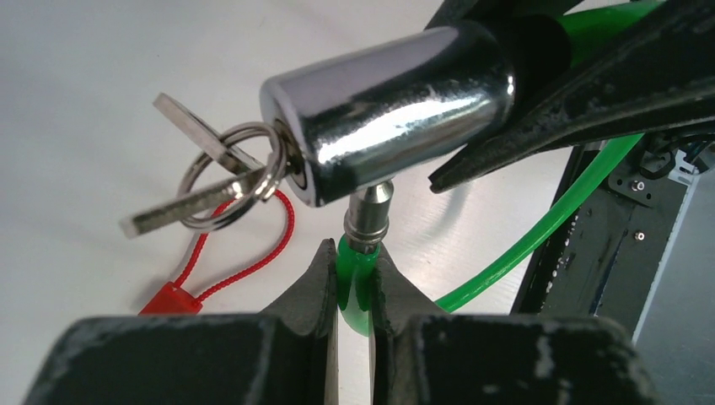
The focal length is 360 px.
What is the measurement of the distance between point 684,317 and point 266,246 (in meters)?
0.457

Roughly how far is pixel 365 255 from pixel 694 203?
46.2 cm

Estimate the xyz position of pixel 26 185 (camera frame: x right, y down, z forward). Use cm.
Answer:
(-24.1, -1.3, 26.0)

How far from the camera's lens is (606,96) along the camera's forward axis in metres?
0.056

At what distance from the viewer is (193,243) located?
0.287 metres

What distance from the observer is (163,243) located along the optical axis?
0.283 meters

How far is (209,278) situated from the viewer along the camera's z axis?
0.958 ft

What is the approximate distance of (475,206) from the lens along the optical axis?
13.28 inches

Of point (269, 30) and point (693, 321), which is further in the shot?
point (693, 321)

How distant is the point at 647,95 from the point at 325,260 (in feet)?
0.291

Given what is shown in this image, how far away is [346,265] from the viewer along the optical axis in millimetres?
106

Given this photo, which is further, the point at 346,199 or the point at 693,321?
the point at 693,321

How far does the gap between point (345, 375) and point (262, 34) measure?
285 mm

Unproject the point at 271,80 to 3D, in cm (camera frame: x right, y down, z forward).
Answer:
(-1.3, -1.9, 5.5)

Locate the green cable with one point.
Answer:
(540, 229)

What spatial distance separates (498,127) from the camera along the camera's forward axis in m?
0.070

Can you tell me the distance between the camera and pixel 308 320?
0.232 feet

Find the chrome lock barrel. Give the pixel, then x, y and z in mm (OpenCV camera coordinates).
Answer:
[396,110], at (6, -14, 56)

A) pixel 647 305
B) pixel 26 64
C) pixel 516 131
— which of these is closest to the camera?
pixel 516 131
